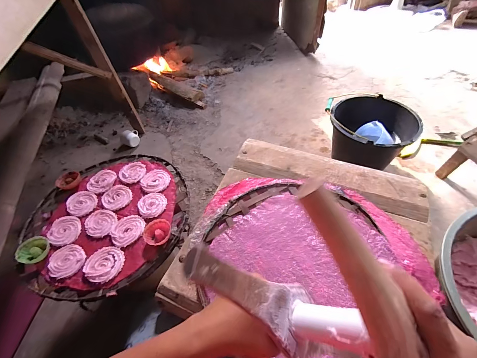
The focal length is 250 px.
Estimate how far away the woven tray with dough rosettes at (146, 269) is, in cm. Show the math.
Endpoints: (16, 270), (187, 187)
True span ~ 48.0 cm
Span in pixels = sqrt((187 - 16)**2 + (270 - 187)**2) = 190 px
Distance from the camera = focal length * true span / span in pixels = 250 * 48.0 / 190 = 63.2 cm
